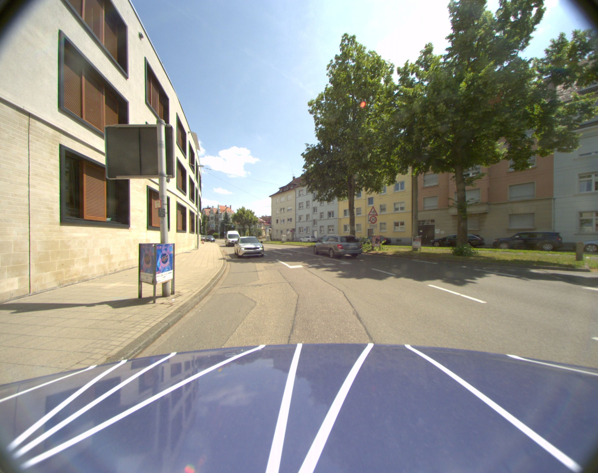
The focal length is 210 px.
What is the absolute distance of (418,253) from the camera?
43.6 ft

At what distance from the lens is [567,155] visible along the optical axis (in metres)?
19.3

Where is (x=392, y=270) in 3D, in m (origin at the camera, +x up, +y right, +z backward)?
(-1.32, 3.84, -8.69)

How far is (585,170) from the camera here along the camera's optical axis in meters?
18.5

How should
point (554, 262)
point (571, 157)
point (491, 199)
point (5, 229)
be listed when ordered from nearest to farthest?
point (5, 229), point (554, 262), point (571, 157), point (491, 199)

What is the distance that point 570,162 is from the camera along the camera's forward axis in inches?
752

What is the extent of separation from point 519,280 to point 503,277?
0.51 meters

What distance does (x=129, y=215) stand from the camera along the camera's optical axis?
28.3ft

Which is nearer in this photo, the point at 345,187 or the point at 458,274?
the point at 458,274

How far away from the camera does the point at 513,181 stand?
22.1m

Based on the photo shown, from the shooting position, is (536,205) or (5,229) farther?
(536,205)

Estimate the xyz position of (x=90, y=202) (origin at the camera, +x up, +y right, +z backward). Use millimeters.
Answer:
(1185, -6857, -6879)

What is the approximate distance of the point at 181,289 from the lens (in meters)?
6.19

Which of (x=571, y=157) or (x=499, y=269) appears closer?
(x=499, y=269)

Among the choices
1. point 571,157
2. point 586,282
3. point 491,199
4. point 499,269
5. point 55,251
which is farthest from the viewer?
point 491,199

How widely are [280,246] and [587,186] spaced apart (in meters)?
34.1

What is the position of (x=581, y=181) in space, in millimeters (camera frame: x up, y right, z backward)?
(5173, 25466, -18977)

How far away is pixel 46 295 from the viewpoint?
17.1 feet

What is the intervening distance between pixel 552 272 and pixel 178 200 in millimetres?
19552

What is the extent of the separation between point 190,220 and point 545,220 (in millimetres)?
34227

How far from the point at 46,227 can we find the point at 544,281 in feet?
45.8

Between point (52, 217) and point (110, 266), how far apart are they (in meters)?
2.59

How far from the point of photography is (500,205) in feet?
75.0
